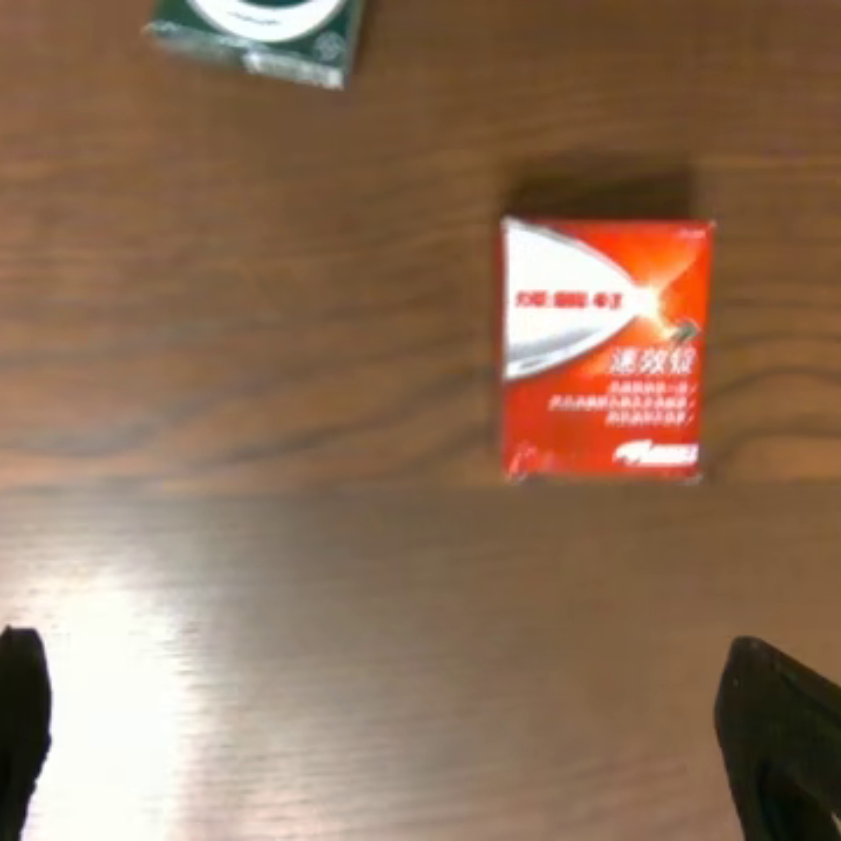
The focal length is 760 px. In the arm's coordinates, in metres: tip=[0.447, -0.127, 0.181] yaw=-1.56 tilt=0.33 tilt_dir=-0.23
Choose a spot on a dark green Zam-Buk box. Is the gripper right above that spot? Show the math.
Dark green Zam-Buk box: at (286, 38)
Going straight down, the gripper lands at: (340, 451)
Error right in the image: about -0.019 m
Error up in the image: about 0.137 m
Image right, in the arm's axes = (cos(yaw), sin(yaw)) = (cos(-1.56), sin(-1.56)) = (0.011, -1.000)
Image up, in the arm's axes = (-sin(yaw), cos(yaw)) = (1.000, 0.011)
Move = error right * image right + error up * image up = -0.019 * (0.011, -1.000) + 0.137 * (1.000, 0.011) = (0.137, 0.021) m
Goal = tip + move = (0.447, -0.127) + (0.137, 0.021) = (0.584, -0.106) m
Distance to move = sqrt(0.137^2 + 0.021^2) = 0.139 m
Lined up (within 0.02 m)? 0.139 >= 0.02, so no
